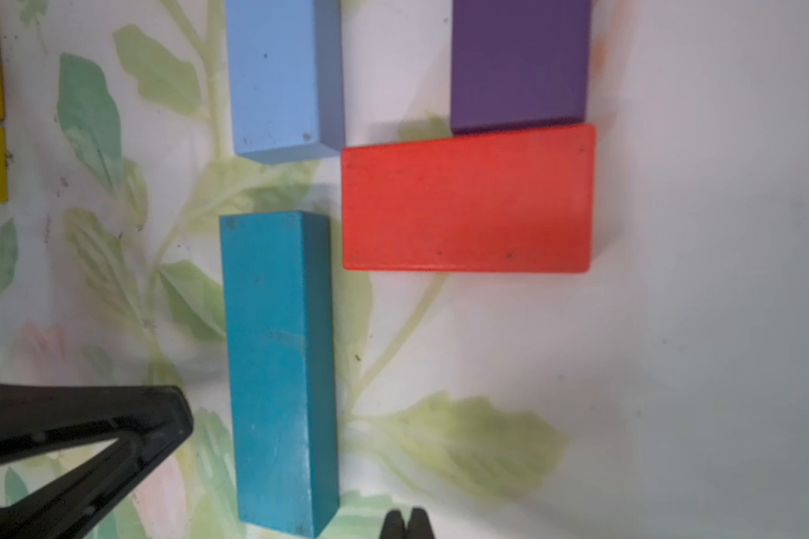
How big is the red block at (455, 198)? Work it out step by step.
True size ≈ 5.9 cm
Opposite edges: (342, 198), (592, 198)
Size in the image = 592 - 342 = 250 px
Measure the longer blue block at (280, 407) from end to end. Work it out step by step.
True size ≈ 8.9 cm
Opposite edges: (274, 213), (285, 532)
Size in the image = √((285 - 274)² + (532 - 213)²) = 319 px
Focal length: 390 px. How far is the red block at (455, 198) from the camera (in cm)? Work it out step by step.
Distance from the camera = focal length · true size / size in the image = 390 · 5.9 / 250 = 9.2 cm
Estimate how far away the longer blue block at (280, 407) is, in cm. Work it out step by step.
Distance from the camera = focal length · true size / size in the image = 390 · 8.9 / 319 = 10.9 cm
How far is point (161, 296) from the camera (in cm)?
14.5
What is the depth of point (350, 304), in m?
0.12
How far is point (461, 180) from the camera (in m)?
0.09
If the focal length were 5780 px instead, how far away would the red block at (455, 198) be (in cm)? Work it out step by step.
Distance from the camera = focal length · true size / size in the image = 5780 · 5.9 / 250 = 136.4 cm
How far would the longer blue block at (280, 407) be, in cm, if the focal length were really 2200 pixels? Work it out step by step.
Distance from the camera = focal length · true size / size in the image = 2200 · 8.9 / 319 = 61.4 cm
